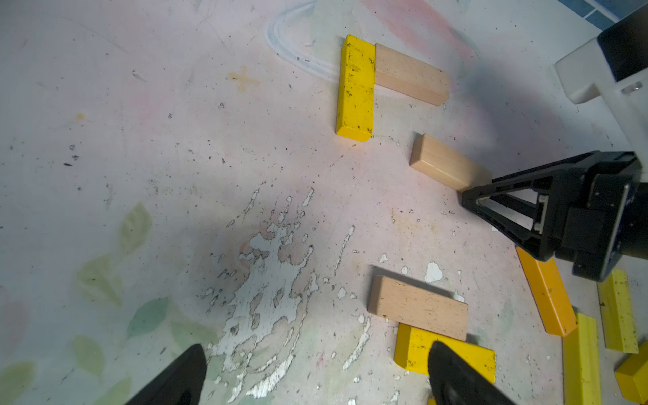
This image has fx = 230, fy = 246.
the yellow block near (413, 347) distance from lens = 176mm
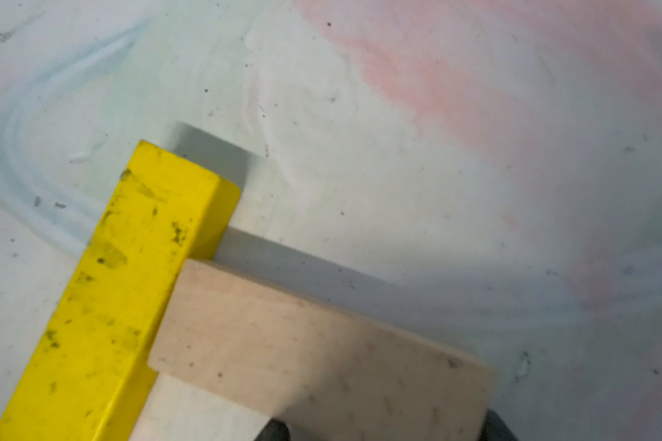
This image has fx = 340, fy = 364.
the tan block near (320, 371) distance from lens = 88mm
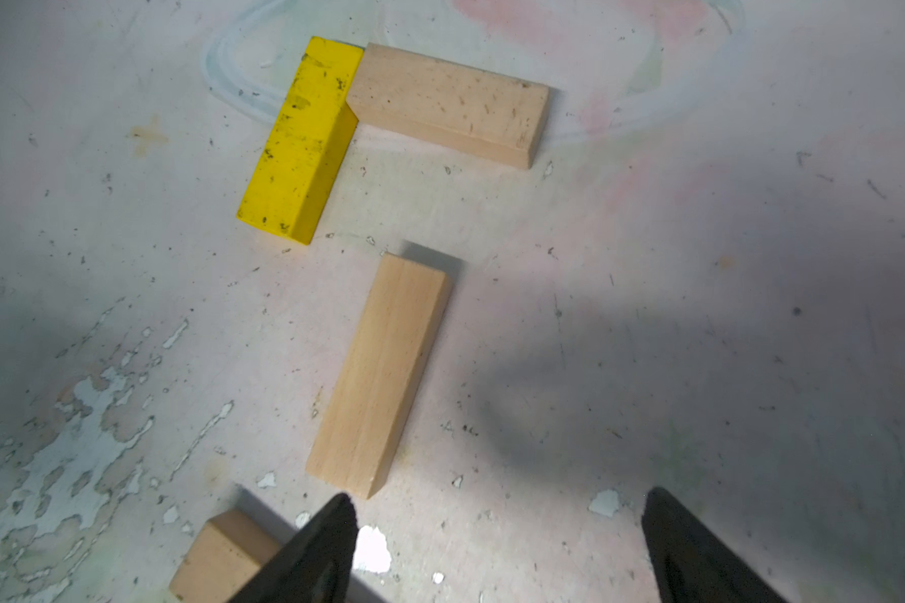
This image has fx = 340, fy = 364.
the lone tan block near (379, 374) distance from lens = 145mm
